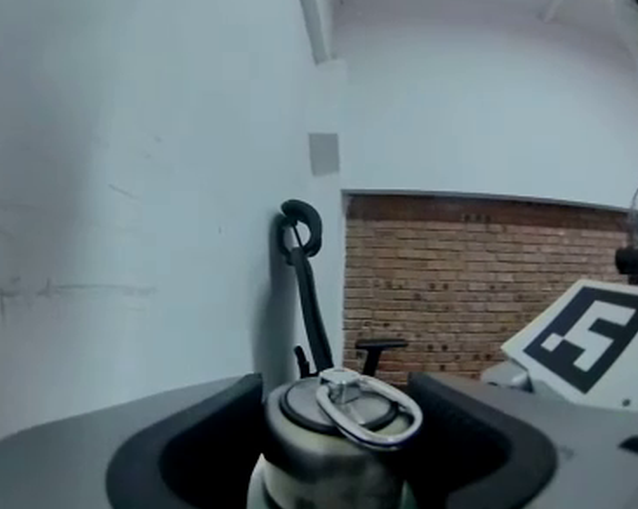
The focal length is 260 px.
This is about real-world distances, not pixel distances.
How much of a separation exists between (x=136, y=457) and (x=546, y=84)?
95.03 inches

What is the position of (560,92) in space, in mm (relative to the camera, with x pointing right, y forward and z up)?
(1714, 1253, 1160)

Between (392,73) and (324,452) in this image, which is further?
(392,73)

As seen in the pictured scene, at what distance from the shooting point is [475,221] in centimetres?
146.9

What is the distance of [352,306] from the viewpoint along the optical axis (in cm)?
153.7

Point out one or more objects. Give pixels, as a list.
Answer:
- flat metal ring [371, 405]

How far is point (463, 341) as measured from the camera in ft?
4.681

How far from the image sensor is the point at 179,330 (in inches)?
15.35

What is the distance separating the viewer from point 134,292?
0.300 m

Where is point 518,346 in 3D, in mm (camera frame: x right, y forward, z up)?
(109, 118, -52)

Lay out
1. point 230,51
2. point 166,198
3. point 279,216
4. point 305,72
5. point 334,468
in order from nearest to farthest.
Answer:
point 334,468, point 166,198, point 230,51, point 279,216, point 305,72

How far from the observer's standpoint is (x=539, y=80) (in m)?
1.281

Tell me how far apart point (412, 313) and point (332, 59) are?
63.16 inches

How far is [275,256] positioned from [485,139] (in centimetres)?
142.5

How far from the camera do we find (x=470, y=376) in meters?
1.401

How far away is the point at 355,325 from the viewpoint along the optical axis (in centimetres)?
152.6

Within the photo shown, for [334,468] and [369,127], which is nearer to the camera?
[334,468]

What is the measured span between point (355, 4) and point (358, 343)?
2379mm
